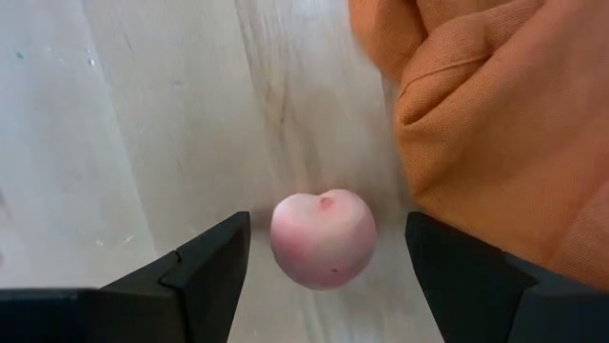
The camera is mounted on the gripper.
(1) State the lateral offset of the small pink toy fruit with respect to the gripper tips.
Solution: It's 0.5 cm left.
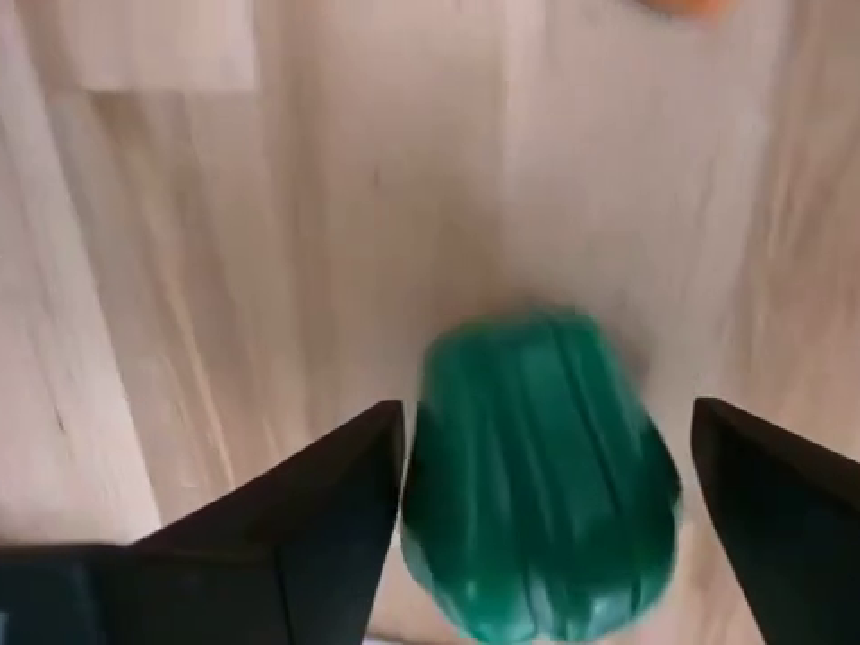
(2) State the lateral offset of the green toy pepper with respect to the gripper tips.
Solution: It's 0.4 cm left.
